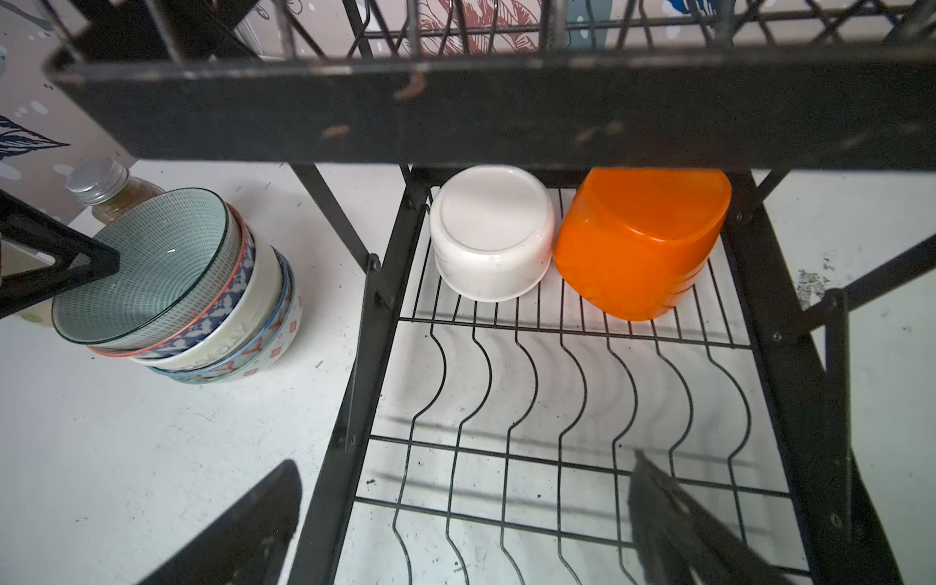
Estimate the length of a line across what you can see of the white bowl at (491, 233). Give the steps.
Physical size ~ 9.5 cm
Edges: (432, 242), (556, 224)
Size in pixels = sqrt((556 - 432)**2 + (242 - 224)**2) = 125 px
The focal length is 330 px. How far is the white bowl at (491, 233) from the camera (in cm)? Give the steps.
Depth = focal length * physical size / size in pixels = 330 * 9.5 / 125 = 25.1 cm
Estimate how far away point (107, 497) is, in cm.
26.7
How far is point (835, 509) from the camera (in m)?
0.176
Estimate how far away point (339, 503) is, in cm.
20.1
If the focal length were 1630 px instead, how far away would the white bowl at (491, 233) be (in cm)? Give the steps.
Depth = focal length * physical size / size in pixels = 1630 * 9.5 / 125 = 123.9 cm
